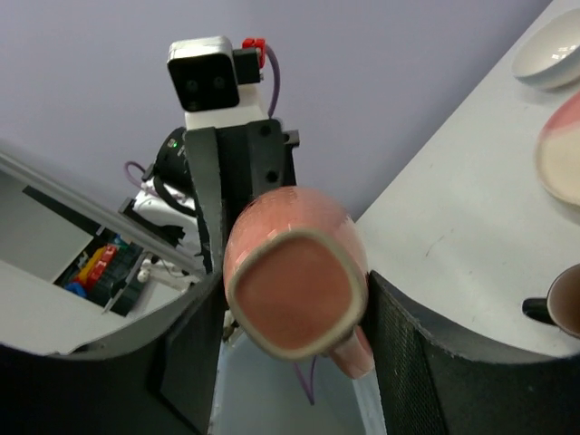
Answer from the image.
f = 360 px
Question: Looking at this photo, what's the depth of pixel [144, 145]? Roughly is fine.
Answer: 757 millimeters

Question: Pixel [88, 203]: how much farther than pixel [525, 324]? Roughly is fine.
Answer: 385 millimeters

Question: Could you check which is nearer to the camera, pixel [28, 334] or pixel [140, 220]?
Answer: Pixel [140, 220]

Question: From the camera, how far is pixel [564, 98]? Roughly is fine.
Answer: 512 millimeters

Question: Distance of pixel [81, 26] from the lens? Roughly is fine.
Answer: 652 millimeters

